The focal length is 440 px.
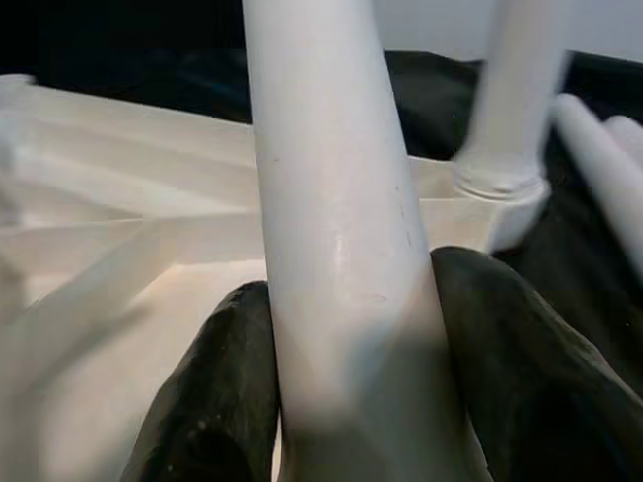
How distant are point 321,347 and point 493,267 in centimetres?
3.4

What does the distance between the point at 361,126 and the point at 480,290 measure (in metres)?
0.05

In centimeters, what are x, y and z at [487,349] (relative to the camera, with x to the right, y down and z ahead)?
(2.5, 1.7, 6.7)

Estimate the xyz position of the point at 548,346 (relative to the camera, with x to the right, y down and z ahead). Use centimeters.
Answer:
(3.2, 1.5, 6.1)

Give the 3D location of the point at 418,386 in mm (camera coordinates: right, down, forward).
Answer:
(17, 25, 75)

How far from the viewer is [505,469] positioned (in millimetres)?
62

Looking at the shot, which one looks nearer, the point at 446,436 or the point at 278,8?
the point at 446,436

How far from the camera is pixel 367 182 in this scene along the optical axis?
0.09m

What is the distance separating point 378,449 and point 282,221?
0.05m

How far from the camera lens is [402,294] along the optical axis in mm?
82

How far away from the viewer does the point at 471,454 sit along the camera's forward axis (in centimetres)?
7.5

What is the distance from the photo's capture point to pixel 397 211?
0.09 m

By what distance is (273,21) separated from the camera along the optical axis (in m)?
0.11

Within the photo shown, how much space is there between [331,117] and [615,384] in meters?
0.07

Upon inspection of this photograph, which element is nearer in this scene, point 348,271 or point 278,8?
point 348,271

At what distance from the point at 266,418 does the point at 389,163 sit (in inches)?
2.30

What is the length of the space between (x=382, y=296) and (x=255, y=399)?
29mm

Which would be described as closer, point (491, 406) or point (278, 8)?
point (491, 406)

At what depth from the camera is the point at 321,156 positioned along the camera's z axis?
95 mm

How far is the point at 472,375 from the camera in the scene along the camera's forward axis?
70mm

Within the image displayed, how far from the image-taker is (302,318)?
8.1cm
